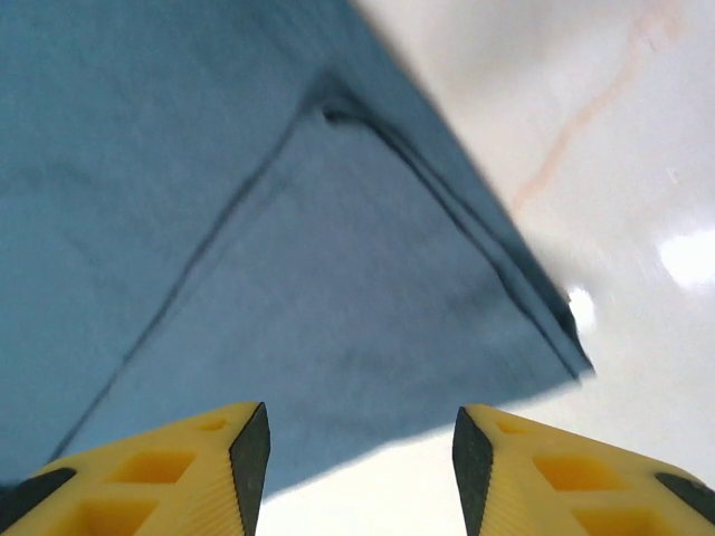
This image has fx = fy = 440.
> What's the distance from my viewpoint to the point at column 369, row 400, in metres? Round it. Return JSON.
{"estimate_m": 0.21}
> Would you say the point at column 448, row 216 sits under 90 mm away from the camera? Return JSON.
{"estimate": false}
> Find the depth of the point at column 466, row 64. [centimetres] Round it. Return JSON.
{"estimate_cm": 13}
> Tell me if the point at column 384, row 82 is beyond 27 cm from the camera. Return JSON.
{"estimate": false}
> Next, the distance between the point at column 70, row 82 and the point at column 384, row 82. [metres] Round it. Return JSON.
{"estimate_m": 0.13}
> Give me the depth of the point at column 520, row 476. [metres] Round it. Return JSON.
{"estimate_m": 0.06}
